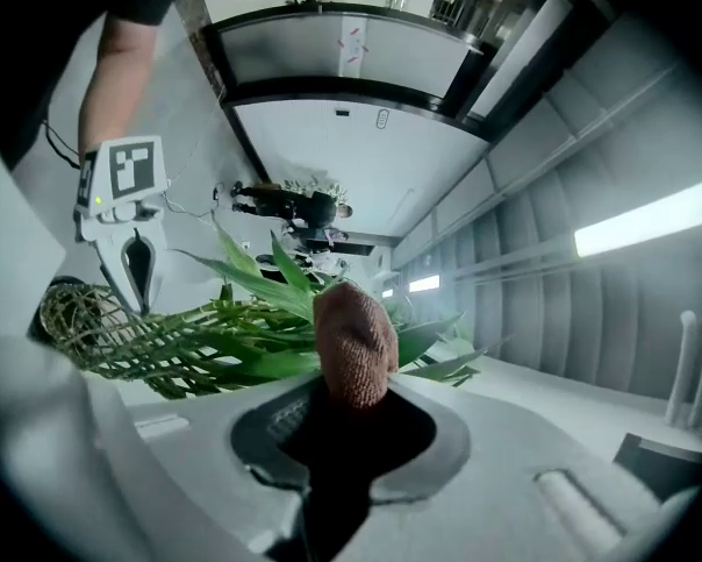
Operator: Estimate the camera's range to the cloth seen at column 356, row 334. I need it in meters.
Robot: 0.089m
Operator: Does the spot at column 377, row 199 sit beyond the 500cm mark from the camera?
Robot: no
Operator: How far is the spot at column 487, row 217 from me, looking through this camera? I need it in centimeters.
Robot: 196.8cm
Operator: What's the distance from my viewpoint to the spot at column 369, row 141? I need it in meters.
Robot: 1.934m
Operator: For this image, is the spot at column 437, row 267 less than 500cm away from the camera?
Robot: yes
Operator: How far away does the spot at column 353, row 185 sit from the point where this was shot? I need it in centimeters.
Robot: 285.5cm
